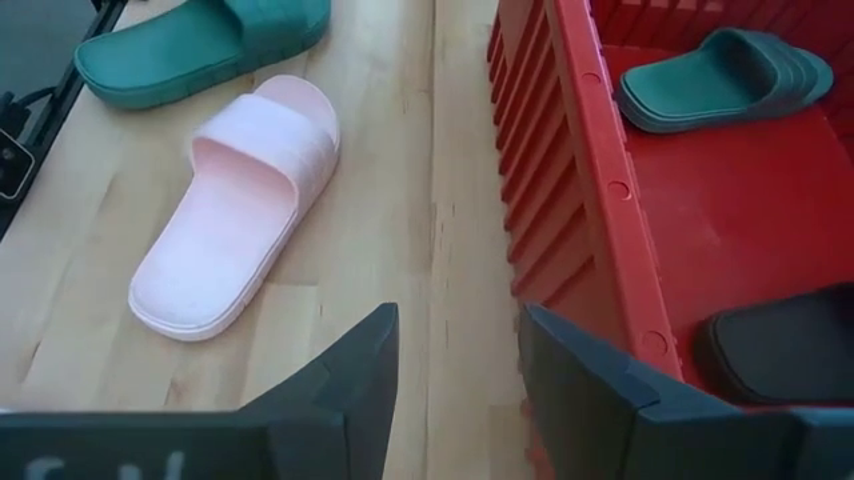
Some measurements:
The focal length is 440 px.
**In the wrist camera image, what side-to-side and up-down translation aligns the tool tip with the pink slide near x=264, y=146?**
Shift it 0.13 m to the left and 0.01 m up.

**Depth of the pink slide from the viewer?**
About 0.33 m.

